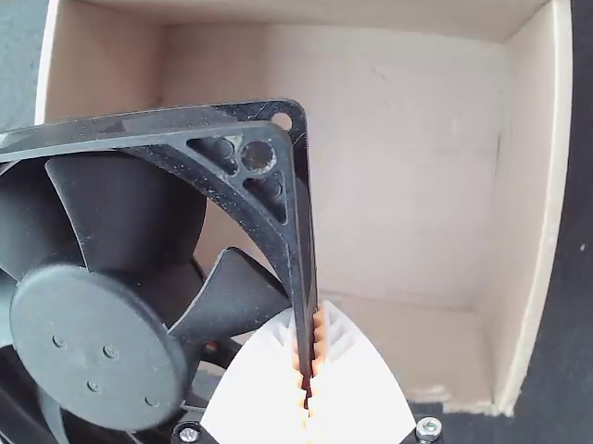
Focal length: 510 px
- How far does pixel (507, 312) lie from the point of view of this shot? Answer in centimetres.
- 16.6 cm
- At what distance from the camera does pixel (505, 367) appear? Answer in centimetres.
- 15.1 cm
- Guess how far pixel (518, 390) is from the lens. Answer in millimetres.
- 143 mm
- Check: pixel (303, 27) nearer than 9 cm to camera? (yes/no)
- no
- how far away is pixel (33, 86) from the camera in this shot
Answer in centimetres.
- 27.0 cm
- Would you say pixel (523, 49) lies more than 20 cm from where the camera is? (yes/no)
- no
